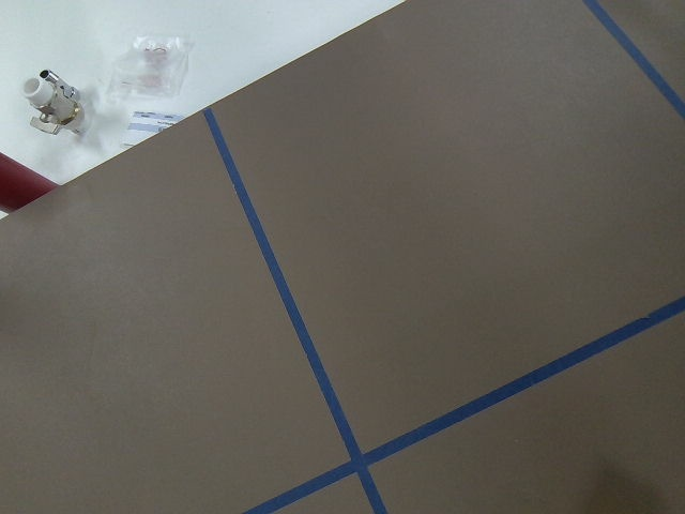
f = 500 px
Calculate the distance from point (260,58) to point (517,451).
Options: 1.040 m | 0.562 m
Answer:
0.562 m
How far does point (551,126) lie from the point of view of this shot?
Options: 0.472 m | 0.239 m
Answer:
0.472 m
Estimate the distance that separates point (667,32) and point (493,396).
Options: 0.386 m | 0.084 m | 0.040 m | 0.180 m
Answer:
0.386 m
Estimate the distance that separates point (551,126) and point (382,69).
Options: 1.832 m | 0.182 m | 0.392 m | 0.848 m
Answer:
0.182 m
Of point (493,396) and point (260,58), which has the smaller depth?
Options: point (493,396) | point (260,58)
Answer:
point (493,396)
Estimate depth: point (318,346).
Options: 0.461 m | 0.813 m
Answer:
0.461 m
